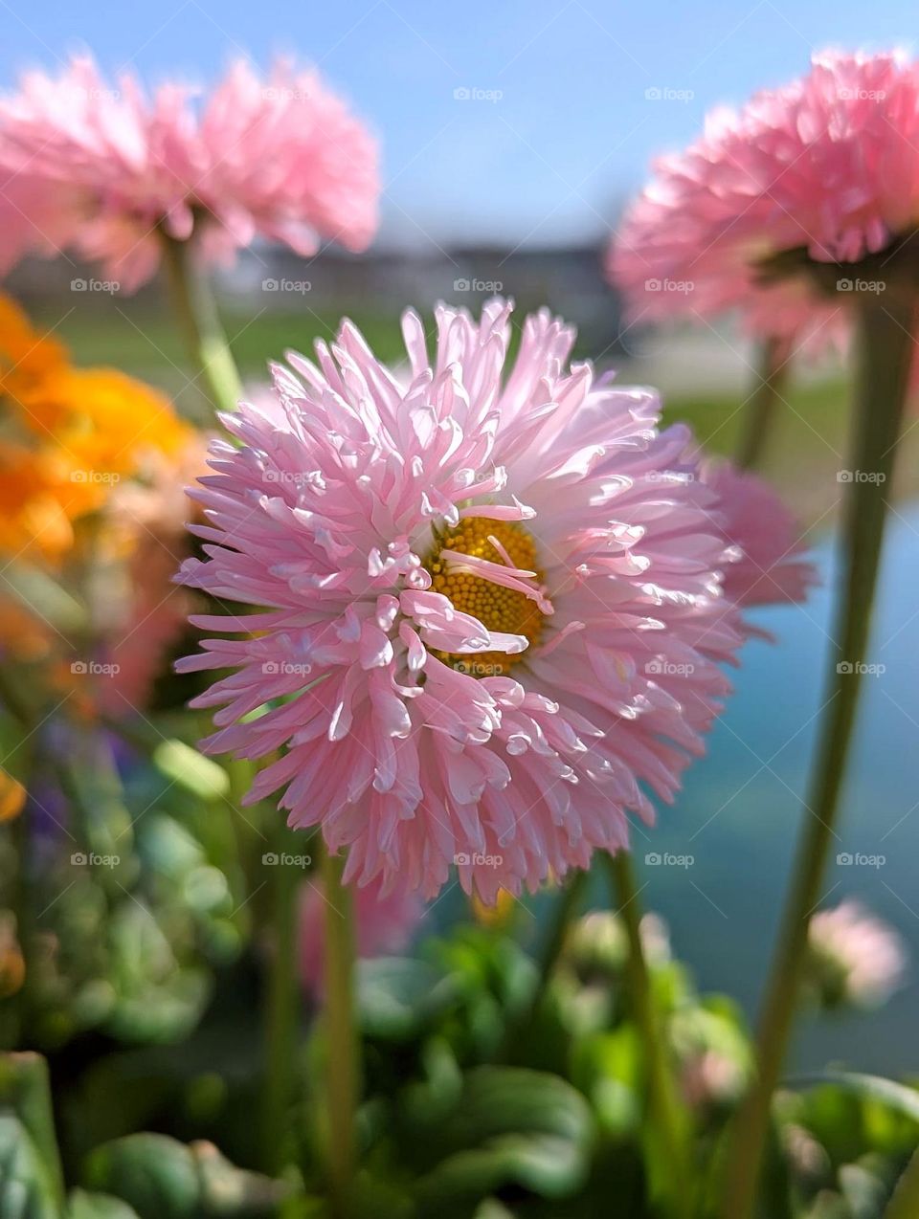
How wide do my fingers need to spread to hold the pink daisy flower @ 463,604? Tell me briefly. 41 mm
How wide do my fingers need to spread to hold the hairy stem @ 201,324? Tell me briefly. 4 mm
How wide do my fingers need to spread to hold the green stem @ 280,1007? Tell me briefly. 3 mm
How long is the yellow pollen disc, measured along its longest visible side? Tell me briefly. 12 mm or so.
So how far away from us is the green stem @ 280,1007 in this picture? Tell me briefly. Depth: 144 mm.
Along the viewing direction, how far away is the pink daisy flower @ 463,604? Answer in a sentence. The camera is 109 mm from the pink daisy flower @ 463,604.
